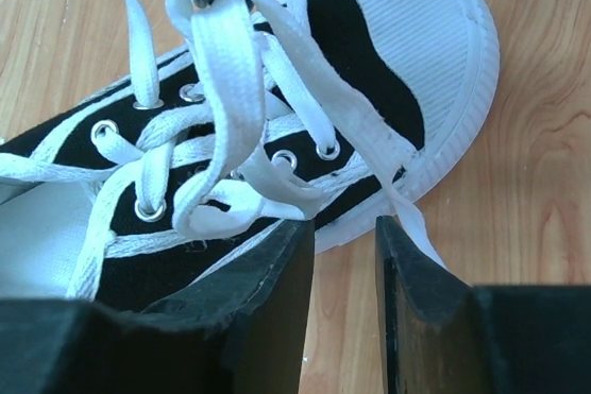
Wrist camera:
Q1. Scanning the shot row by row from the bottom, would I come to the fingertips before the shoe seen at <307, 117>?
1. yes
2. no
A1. 1

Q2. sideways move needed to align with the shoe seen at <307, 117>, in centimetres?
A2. 1.2 cm left

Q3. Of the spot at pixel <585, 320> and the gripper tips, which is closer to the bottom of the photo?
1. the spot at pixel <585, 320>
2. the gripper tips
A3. 1

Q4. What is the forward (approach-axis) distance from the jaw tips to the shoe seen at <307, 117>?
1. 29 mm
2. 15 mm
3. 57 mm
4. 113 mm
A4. 1

